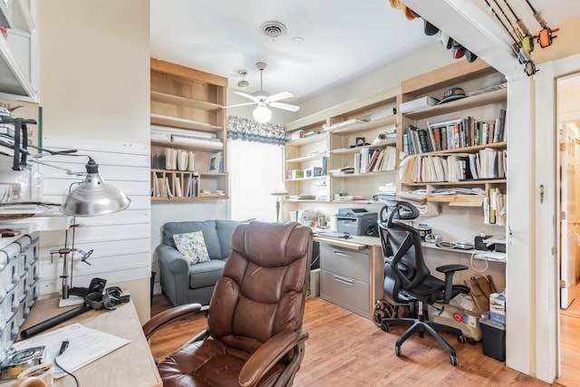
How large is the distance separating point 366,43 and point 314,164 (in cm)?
192

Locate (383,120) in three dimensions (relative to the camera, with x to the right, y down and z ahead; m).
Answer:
(1.06, -0.83, 3.31)

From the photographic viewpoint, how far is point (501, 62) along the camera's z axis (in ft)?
6.17

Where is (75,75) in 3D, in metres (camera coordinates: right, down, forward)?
(-1.27, -0.70, 1.74)

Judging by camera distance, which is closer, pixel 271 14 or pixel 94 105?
pixel 94 105

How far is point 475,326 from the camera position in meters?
2.38

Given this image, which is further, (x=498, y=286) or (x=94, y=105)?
(x=498, y=286)

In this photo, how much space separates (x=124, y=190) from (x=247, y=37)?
190 cm

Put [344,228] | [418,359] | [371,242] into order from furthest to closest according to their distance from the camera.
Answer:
[344,228] → [371,242] → [418,359]

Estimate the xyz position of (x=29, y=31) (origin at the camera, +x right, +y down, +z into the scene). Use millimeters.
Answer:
(-1375, -856, 1548)

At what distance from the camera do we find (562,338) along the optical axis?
251 cm

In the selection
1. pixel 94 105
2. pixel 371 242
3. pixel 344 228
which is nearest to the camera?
pixel 94 105

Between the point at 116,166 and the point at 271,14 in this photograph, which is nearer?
the point at 116,166

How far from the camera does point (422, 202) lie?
114 inches

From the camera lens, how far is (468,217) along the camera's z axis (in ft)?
9.04

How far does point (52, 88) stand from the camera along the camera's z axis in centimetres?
168

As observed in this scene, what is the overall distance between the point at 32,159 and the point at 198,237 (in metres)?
2.11

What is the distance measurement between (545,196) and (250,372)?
2.11 m

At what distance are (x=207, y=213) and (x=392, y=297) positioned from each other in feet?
8.56

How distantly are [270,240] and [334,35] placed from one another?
2.21m

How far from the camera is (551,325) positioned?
1.92m

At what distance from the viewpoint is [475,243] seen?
2.56m

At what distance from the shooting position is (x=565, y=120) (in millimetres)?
3170
